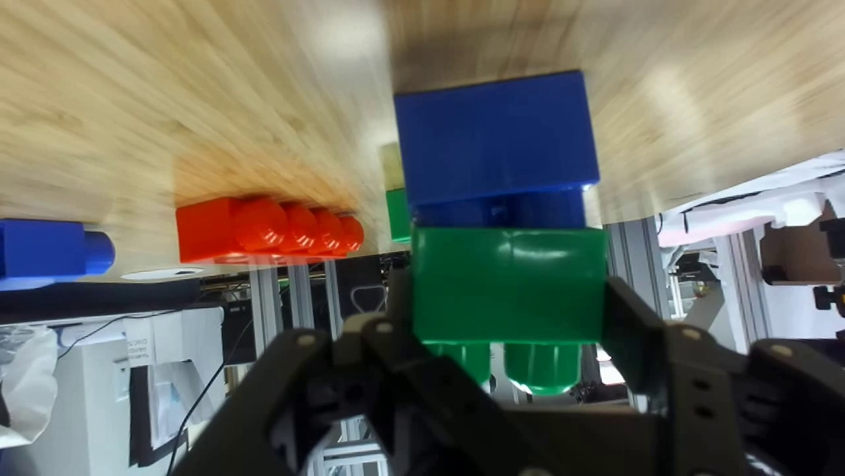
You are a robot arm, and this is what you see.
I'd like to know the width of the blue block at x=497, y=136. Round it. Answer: around 4 cm
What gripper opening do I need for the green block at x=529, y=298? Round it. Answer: around 4 cm
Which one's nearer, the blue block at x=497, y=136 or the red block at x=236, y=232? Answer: the blue block
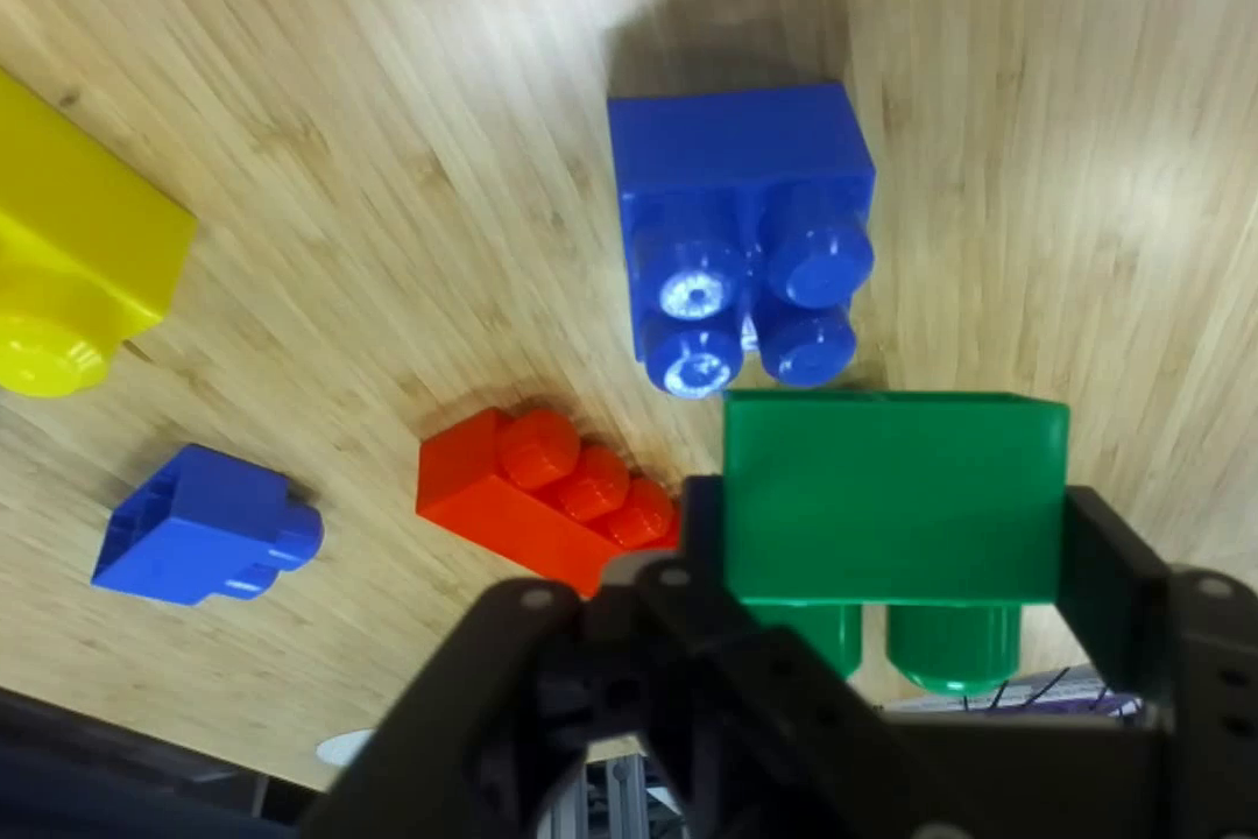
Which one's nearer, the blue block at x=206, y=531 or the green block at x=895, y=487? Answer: the green block
